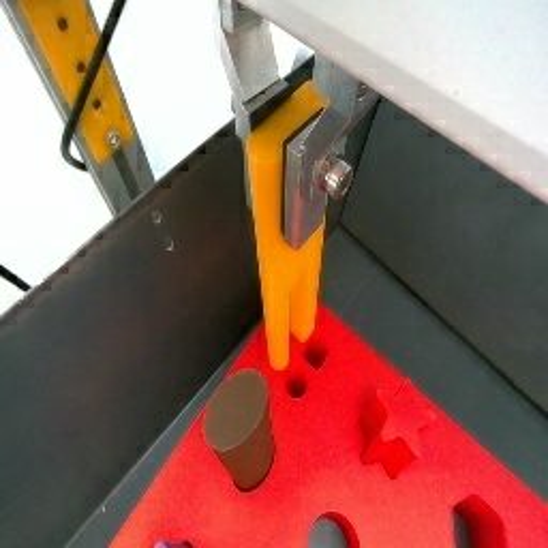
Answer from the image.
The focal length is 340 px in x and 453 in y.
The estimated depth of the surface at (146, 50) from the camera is 54.4 cm.
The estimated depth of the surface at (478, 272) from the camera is 30.7 cm.
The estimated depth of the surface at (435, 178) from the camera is 32.1 cm.
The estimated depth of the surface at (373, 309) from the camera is 34.1 cm.
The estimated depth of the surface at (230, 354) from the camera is 32.6 cm.
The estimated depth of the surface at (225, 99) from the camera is 49.5 cm.
